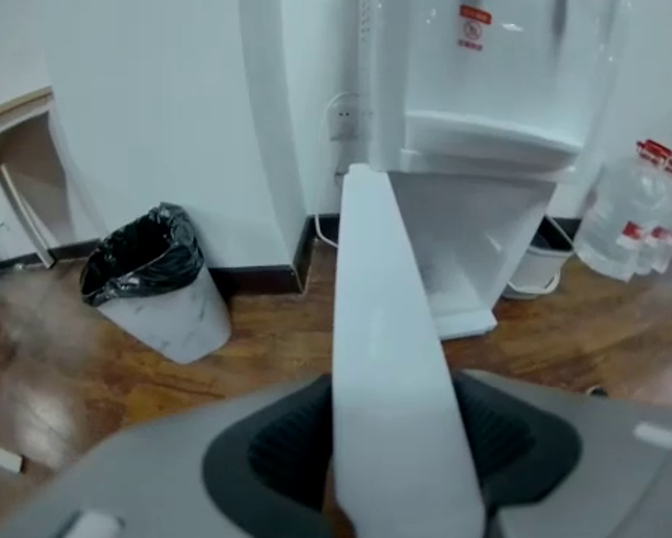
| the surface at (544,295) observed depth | 49.3 cm |
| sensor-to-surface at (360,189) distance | 17.9 cm |
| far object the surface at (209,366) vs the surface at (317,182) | the surface at (317,182) |
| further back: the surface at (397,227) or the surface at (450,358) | the surface at (450,358) |
